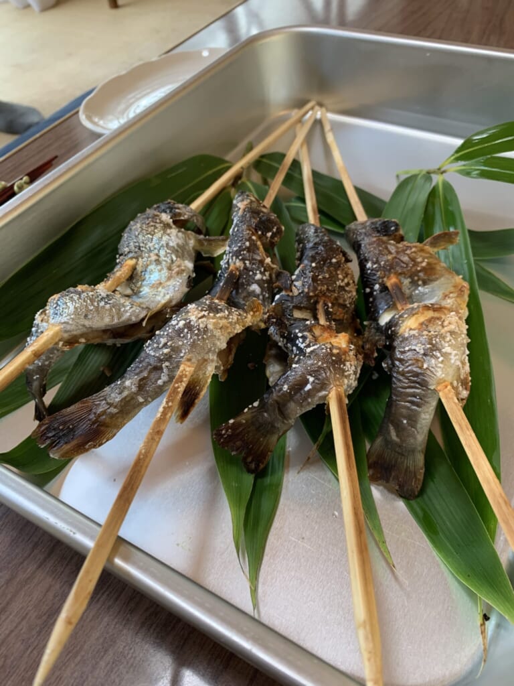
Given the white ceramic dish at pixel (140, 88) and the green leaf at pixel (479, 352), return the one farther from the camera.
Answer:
the white ceramic dish
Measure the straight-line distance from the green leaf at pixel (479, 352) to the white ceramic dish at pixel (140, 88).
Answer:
approx. 0.393 meters
